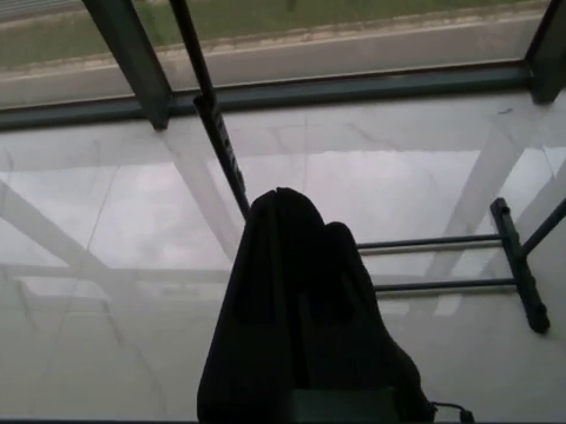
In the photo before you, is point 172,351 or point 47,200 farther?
point 47,200

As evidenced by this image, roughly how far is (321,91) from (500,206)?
29.00 inches

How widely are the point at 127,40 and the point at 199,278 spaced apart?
86.4cm

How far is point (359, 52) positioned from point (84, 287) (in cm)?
129.9

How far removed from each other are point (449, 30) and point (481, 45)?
143 mm

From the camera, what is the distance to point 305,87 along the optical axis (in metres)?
1.53

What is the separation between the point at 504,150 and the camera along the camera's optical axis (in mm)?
1366

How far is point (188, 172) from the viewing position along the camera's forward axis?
1452 mm

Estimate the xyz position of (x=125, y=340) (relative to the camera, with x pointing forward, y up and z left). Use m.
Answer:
(1.157, -0.405, 0.495)

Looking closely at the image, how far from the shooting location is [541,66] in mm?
1397

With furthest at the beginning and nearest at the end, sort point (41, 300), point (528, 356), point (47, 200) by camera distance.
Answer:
point (47, 200) → point (41, 300) → point (528, 356)

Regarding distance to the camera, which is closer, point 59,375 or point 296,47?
point 59,375

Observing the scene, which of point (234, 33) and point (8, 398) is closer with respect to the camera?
point (8, 398)

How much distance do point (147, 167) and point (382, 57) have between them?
985 millimetres

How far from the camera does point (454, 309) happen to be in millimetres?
1124

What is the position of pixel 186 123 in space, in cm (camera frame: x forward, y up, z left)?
(158.0, 37.1, 40.7)

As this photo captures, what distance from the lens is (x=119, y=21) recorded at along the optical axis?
124.4cm

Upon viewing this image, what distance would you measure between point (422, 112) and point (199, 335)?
3.643 feet

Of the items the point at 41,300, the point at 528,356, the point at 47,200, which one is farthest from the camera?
the point at 47,200

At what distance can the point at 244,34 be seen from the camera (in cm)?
140.1

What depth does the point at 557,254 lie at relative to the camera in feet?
3.87

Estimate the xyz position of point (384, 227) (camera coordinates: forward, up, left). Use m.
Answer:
(1.265, -0.051, -0.317)

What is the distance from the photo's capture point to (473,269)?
1.18m
